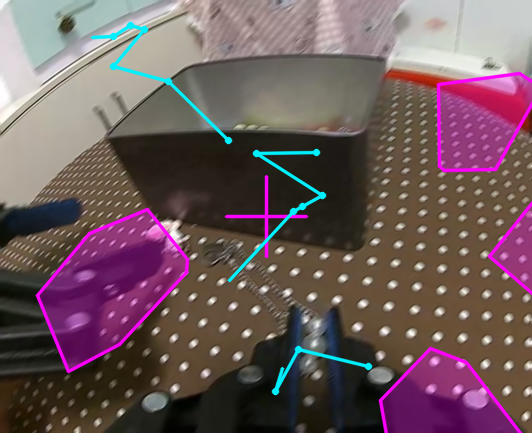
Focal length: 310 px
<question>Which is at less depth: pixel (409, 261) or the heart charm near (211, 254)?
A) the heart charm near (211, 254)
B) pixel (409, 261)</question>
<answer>B</answer>
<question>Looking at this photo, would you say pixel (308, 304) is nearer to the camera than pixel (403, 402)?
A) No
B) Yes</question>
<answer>A</answer>
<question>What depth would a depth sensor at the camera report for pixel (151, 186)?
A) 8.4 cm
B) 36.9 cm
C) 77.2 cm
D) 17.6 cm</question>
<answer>D</answer>
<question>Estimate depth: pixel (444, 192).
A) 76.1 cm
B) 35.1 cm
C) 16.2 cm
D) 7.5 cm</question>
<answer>C</answer>
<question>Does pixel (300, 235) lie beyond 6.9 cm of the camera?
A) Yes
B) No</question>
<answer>A</answer>
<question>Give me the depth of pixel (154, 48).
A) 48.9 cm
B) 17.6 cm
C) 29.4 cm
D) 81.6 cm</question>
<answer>D</answer>
